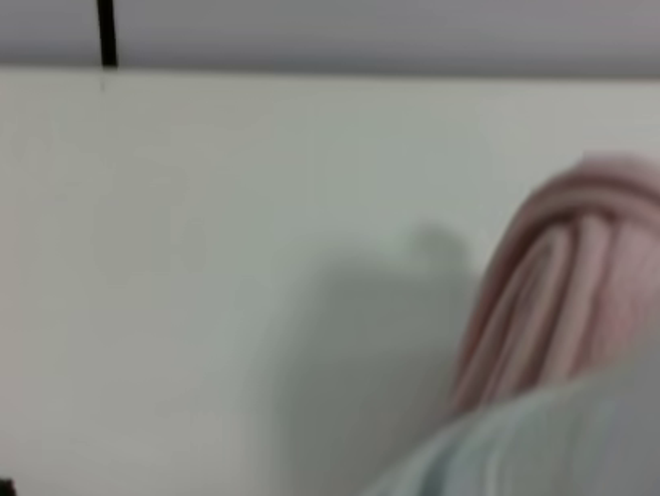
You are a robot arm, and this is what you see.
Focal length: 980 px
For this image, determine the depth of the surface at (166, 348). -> Approximately 226 mm.
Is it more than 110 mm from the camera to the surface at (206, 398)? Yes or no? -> Yes.
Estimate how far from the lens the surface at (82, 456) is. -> Approximately 208 mm.
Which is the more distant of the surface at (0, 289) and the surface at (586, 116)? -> The surface at (586, 116).
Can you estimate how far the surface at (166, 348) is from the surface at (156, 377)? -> Approximately 8 mm.
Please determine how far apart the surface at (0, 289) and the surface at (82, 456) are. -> Approximately 46 mm.
